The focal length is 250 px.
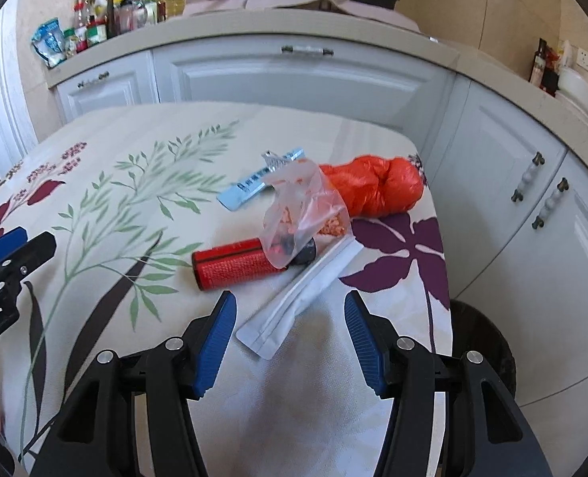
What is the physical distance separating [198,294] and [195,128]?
0.24 meters

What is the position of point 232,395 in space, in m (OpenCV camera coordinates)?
(-0.030, 0.077, 0.099)

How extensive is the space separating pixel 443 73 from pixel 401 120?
0.20 m

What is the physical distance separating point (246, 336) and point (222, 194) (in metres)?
0.12

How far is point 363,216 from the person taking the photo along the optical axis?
0.18 meters

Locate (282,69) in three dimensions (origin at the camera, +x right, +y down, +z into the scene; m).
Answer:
(-0.025, -0.399, 0.482)

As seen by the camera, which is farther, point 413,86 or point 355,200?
point 413,86

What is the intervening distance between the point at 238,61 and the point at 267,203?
488 millimetres

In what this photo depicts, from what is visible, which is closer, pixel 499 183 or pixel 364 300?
pixel 364 300

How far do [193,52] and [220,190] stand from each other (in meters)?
0.49

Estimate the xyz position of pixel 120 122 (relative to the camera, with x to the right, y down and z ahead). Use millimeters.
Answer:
(-303, -201, 316)

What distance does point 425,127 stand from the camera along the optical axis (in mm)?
594

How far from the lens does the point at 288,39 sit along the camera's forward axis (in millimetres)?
421

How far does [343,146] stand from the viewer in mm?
265

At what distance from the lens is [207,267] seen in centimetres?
12.4

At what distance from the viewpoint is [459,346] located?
0.34 m

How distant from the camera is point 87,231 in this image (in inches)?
6.19

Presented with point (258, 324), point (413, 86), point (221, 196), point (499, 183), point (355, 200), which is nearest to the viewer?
point (258, 324)

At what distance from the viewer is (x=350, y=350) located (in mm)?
119

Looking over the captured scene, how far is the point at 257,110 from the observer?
1.077 feet

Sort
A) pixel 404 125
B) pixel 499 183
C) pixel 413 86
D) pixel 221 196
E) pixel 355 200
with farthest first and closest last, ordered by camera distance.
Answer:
pixel 404 125 → pixel 413 86 → pixel 499 183 → pixel 221 196 → pixel 355 200

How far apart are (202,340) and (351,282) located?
9.6cm

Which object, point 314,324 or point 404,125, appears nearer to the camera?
point 314,324
